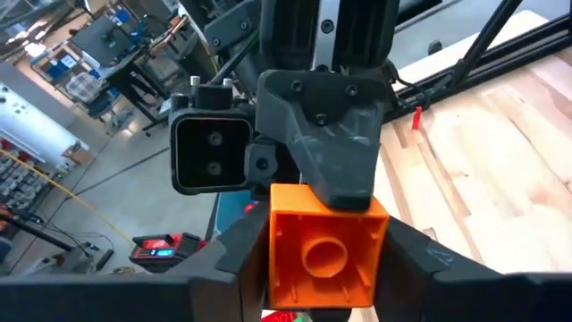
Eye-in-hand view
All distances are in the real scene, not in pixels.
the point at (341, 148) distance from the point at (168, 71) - 5.387 meters
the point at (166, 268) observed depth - 1.739 meters
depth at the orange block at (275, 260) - 0.083 meters
